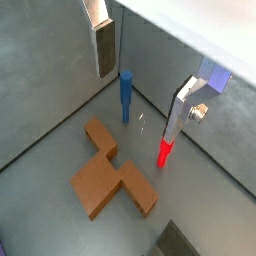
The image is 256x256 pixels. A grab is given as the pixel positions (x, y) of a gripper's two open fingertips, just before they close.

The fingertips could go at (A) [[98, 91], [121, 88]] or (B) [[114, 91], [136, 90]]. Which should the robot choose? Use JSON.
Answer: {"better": "B", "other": "finger_hits_object"}

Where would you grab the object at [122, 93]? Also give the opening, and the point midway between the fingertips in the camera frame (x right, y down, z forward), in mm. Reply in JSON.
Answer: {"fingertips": [[115, 90], [136, 91]], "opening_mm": 44, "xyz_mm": [2, -58, 318]}

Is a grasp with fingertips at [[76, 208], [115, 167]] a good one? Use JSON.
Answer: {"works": true}

